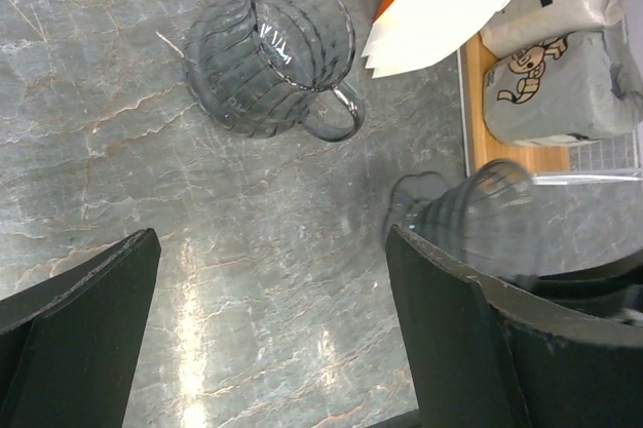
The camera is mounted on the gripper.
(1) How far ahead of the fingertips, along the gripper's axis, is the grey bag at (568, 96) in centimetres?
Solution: 23.9 centimeters
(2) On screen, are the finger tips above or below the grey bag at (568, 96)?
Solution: Below
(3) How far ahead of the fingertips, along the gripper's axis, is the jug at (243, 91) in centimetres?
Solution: 15.4 centimeters
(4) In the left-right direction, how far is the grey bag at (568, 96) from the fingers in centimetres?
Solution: Right by 27.2 centimeters
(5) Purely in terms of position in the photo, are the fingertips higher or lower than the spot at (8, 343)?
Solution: Higher
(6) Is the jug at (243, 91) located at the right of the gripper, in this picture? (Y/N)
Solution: N
